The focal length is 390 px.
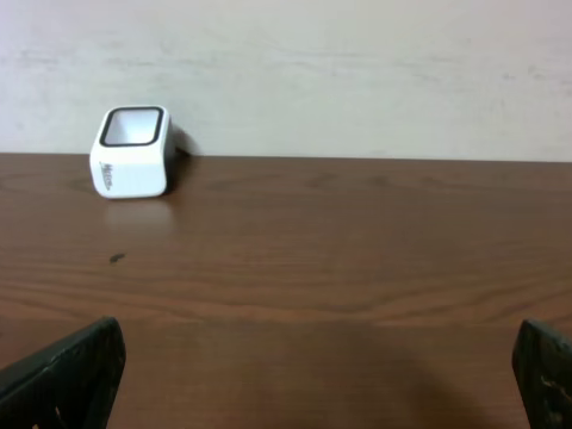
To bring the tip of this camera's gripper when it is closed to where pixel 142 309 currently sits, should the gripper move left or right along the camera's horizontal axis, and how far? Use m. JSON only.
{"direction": "left", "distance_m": 0.130}

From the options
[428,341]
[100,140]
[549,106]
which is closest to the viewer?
[428,341]

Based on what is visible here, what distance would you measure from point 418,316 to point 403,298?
0.023 m

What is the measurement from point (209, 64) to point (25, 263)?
339mm

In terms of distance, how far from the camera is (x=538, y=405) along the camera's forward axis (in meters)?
0.082

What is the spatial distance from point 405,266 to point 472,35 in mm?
348

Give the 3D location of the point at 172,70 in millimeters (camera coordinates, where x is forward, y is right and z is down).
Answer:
(565, -162, -206)

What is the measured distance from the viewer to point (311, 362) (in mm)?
288

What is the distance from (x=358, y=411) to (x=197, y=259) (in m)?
0.219

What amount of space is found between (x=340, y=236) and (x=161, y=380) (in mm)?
228

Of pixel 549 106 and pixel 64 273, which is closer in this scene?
pixel 64 273

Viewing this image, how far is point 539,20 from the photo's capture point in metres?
0.487

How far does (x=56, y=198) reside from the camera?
51.8cm

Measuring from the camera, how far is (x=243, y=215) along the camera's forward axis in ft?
1.551

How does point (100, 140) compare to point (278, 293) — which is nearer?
point (278, 293)

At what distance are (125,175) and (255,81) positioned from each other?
0.222 metres

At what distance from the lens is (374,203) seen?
49.1 centimetres

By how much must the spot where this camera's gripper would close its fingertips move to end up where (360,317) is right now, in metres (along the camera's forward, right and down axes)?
(0.230, 0.057, 0.053)

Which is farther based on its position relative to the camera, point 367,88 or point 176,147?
point 176,147

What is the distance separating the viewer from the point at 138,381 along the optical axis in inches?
11.05

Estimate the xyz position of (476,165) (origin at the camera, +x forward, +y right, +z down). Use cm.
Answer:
(58.3, 29.8, -7.7)

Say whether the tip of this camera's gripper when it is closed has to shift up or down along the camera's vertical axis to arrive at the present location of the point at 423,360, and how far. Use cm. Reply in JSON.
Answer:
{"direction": "down", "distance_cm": 7.6}

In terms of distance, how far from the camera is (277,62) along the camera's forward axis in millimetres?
547

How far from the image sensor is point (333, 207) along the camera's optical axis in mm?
482

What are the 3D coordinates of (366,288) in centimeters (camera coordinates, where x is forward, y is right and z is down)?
(35.4, 7.5, 6.9)

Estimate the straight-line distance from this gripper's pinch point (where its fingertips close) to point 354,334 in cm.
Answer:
22.9

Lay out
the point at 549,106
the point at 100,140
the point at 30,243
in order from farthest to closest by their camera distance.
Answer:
the point at 549,106, the point at 100,140, the point at 30,243
